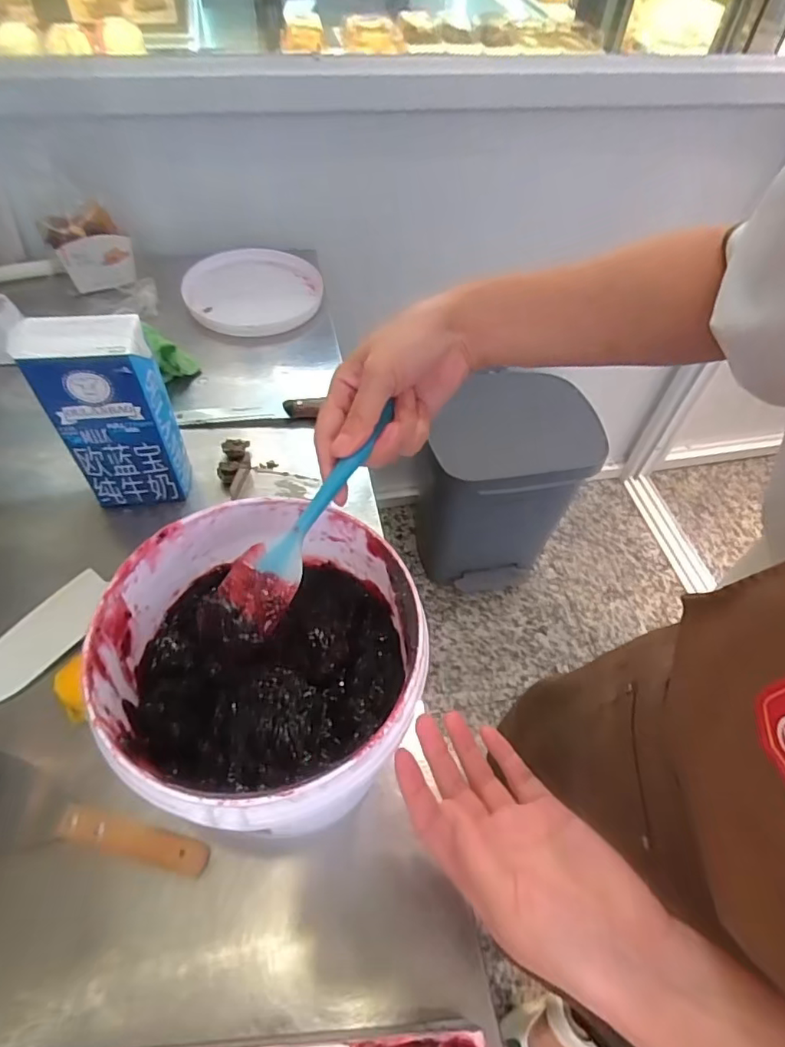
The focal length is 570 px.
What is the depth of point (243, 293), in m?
0.84
